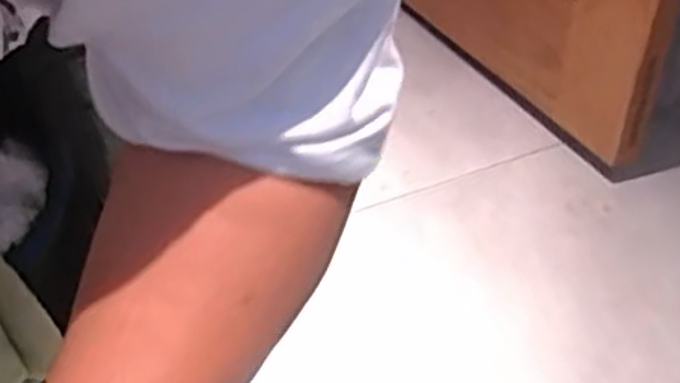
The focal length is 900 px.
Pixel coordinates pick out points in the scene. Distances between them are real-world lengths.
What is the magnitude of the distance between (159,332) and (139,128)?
70mm

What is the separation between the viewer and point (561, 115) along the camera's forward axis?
143.9 cm

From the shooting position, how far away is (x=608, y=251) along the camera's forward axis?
1290 millimetres

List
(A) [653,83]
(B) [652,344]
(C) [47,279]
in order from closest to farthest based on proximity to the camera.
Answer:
(C) [47,279]
(B) [652,344]
(A) [653,83]

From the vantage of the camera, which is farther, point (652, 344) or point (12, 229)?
point (652, 344)

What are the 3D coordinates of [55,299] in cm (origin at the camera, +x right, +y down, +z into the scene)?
(-14.3, 5.4, 43.9)

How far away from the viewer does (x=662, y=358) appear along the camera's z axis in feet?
3.65

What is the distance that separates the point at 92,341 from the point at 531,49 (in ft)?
4.09

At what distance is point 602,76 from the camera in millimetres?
1364

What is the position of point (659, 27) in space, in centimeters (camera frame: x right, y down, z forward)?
(42.6, -22.3, 126.5)

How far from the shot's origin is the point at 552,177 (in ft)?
4.60

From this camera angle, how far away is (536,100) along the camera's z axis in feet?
4.82

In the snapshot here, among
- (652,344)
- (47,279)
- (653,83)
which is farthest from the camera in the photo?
(653,83)

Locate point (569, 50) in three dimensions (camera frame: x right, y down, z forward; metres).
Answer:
(0.341, -0.215, 1.399)

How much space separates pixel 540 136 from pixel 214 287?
1212 millimetres

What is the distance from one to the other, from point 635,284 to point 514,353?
218 mm

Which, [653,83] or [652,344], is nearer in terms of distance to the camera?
[652,344]

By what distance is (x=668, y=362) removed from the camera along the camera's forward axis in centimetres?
110.4

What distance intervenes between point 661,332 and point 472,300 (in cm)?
22.2

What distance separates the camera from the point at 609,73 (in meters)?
1.35

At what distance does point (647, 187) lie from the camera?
1.39m

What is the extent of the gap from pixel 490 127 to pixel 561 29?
18.3 cm
